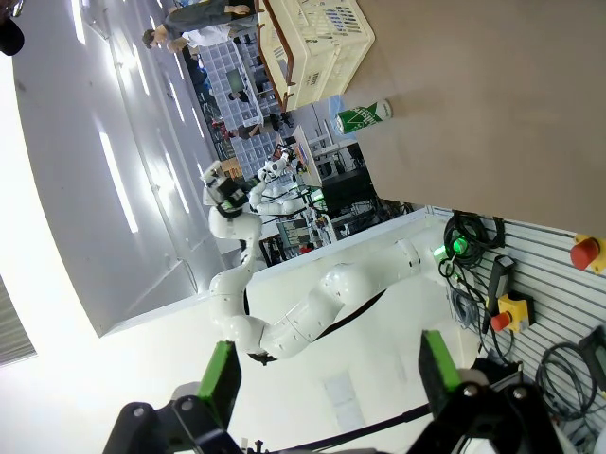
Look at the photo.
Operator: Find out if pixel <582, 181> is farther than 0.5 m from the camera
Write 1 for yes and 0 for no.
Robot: 0
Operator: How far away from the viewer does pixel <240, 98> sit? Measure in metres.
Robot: Roughly 4.84 m from the viewpoint.
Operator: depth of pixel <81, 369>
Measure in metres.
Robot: Depth: 1.37 m.
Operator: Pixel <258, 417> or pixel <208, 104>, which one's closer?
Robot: Pixel <258, 417>, by the look of it.
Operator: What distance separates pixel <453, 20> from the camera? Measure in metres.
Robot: 0.41 m.
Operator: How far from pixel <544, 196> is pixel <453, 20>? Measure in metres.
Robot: Close to 0.29 m.
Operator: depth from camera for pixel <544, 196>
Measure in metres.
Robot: Its depth is about 0.40 m.
